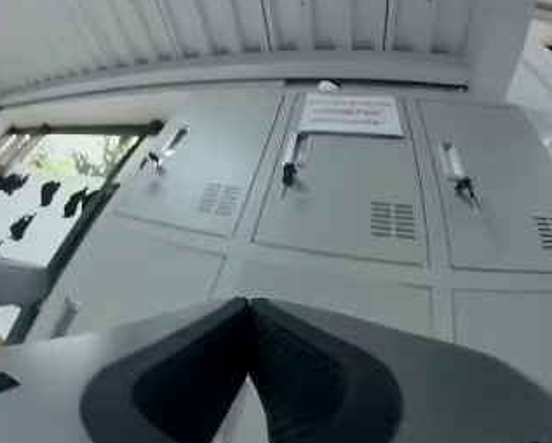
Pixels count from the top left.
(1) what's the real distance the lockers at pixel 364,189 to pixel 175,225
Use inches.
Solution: 13.0
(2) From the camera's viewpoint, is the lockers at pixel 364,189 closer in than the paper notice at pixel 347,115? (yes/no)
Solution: yes
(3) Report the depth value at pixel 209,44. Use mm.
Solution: 1500
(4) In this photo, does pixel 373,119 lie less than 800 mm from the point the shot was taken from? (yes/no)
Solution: yes
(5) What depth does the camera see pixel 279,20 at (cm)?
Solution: 129.9
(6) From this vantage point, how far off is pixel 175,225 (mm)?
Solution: 438
